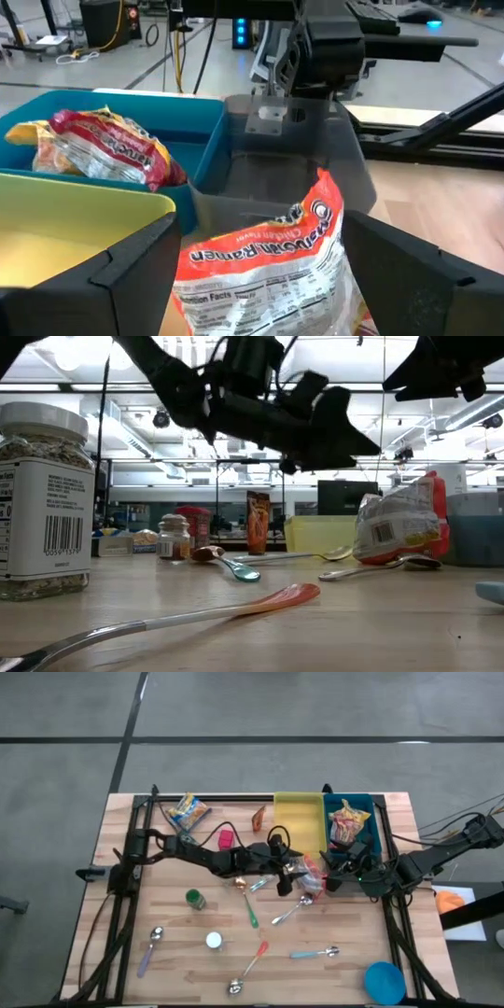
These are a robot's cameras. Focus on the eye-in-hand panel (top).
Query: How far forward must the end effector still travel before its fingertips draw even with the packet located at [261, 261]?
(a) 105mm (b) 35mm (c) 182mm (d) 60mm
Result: (b) 35mm
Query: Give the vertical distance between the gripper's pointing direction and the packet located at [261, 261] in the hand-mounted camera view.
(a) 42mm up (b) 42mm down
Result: (b) 42mm down
